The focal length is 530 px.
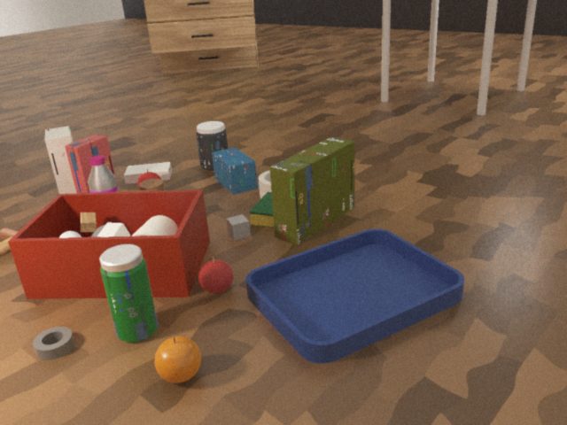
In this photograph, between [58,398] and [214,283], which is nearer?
[58,398]

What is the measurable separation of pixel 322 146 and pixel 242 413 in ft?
2.024

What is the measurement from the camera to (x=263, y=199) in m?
1.218

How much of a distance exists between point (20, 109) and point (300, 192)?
175.6 centimetres

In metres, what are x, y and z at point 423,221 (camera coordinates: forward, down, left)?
(1.145, 0.020, -0.300)

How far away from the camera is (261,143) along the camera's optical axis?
168.2cm

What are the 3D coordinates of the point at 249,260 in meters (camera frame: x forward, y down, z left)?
(1.043, 0.094, 0.067)

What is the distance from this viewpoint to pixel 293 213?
1058 mm

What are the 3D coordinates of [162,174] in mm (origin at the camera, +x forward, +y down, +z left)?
(1443, -102, 327)

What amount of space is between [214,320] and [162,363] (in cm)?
16.4

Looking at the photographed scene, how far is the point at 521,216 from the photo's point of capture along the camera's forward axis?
1140 mm

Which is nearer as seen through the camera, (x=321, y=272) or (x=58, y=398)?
(x=58, y=398)

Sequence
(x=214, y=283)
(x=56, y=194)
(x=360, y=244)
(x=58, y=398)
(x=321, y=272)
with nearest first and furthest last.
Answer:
1. (x=58, y=398)
2. (x=214, y=283)
3. (x=321, y=272)
4. (x=360, y=244)
5. (x=56, y=194)

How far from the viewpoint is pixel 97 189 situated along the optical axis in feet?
3.759

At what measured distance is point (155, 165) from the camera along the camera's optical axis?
148.6 centimetres

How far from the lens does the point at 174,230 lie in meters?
1.007

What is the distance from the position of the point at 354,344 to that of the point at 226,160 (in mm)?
695

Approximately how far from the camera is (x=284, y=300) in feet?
2.989

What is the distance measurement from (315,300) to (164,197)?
0.383m

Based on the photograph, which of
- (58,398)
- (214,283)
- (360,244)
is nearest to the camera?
(58,398)

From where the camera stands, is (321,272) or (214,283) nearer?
(214,283)

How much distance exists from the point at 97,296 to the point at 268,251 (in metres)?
0.333

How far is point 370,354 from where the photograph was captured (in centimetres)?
78.2
